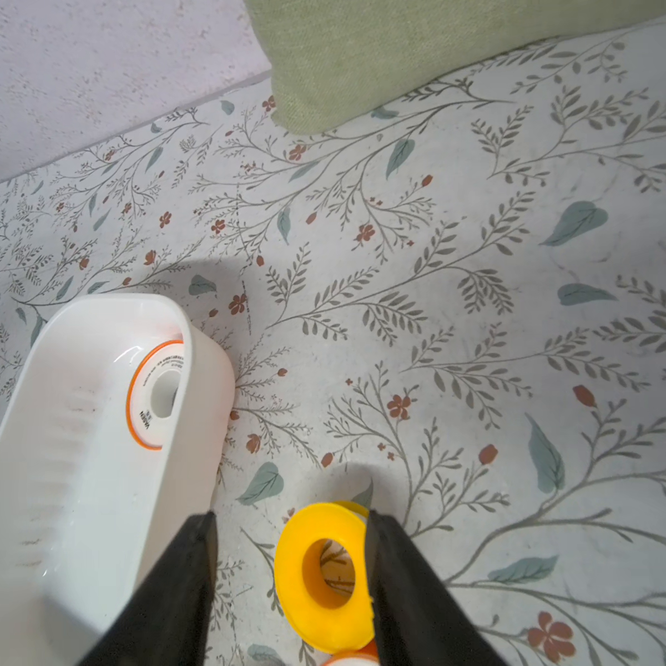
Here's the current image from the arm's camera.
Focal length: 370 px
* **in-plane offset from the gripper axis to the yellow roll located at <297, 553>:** Right by 4 millimetres and down by 93 millimetres.
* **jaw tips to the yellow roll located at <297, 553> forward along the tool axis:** 59 millimetres.
